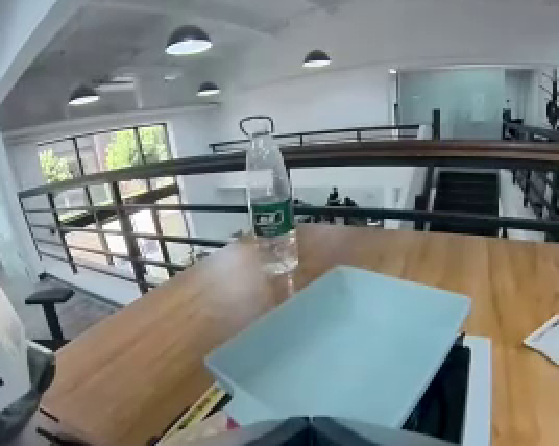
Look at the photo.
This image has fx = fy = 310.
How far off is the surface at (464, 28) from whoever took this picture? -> 419.9 cm.
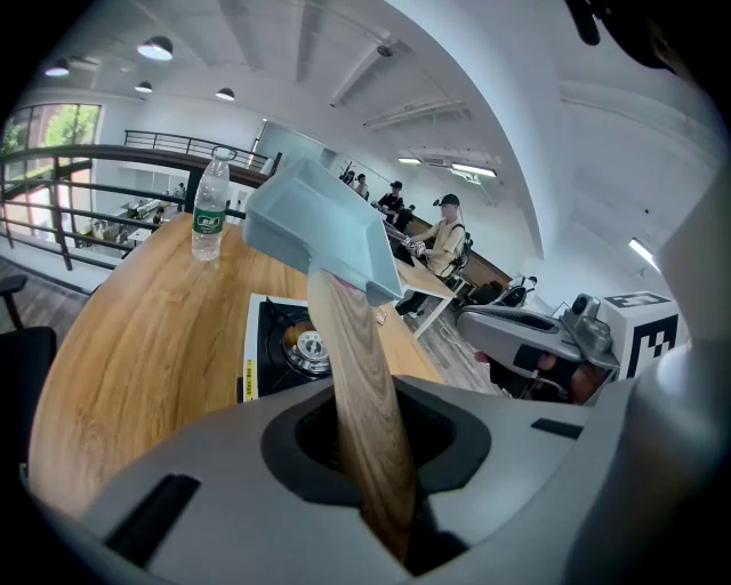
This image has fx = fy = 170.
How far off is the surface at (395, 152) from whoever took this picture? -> 483.2 cm.
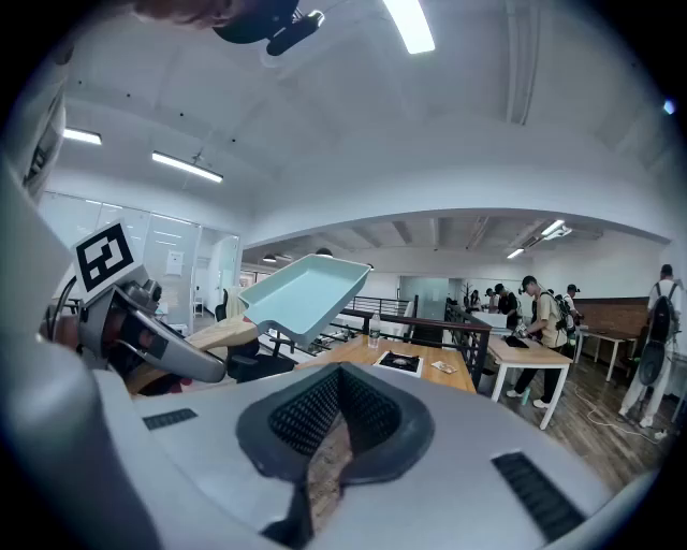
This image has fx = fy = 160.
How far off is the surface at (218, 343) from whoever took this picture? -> 14.4 cm.
